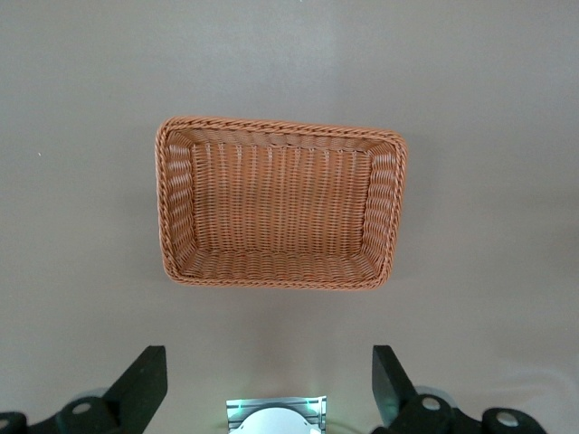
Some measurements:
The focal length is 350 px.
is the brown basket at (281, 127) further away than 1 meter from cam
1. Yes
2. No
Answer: 2.
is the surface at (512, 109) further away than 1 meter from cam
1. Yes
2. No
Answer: 2.
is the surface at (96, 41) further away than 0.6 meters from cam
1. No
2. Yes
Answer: 1.
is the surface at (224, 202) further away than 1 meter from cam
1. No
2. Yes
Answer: 1.
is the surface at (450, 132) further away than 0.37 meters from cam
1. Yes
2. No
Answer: 1.
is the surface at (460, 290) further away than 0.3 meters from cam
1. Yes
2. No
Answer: 1.
